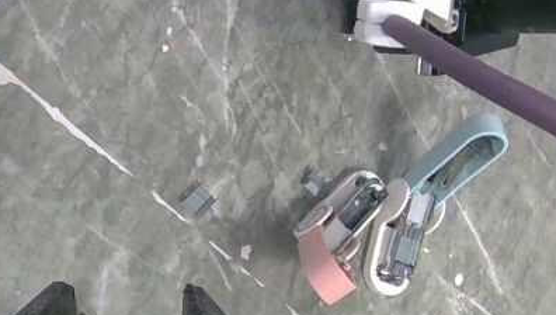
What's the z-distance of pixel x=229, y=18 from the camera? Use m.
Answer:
0.363
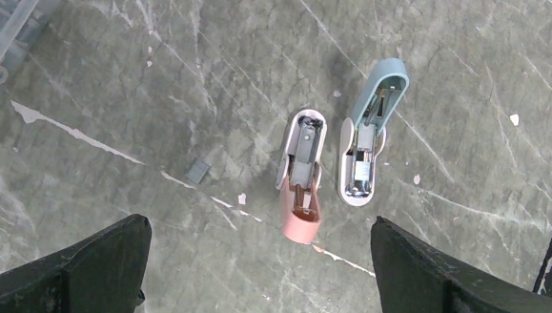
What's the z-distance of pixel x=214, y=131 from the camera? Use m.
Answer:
0.311
